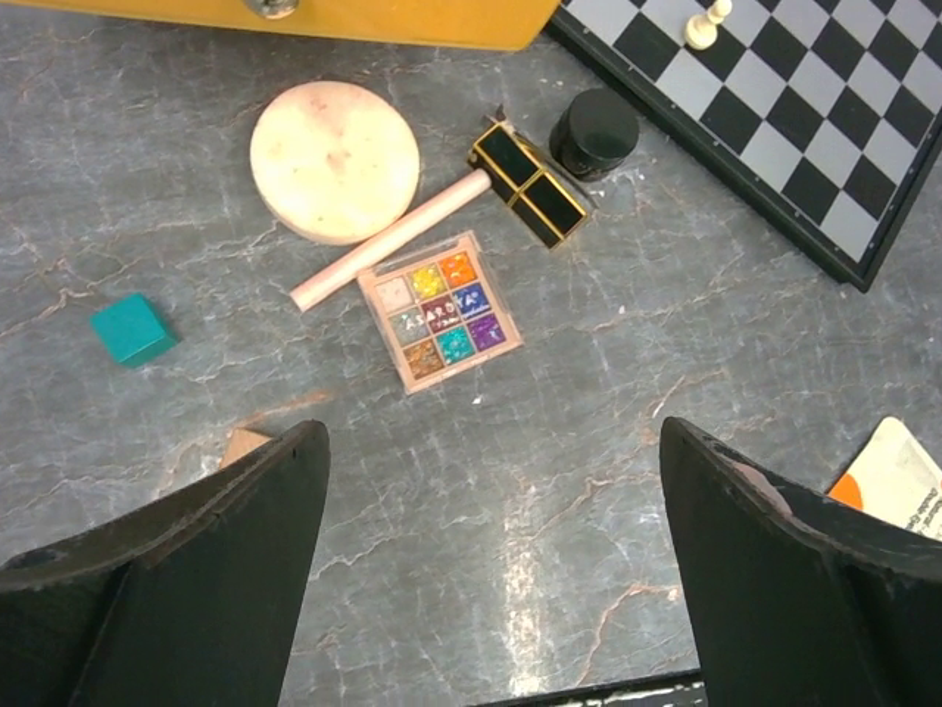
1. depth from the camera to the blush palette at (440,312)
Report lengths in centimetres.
34.7
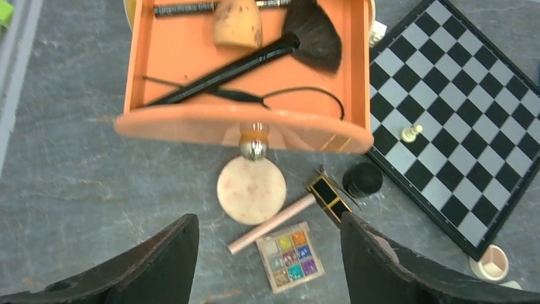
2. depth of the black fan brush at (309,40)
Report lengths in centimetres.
29.0
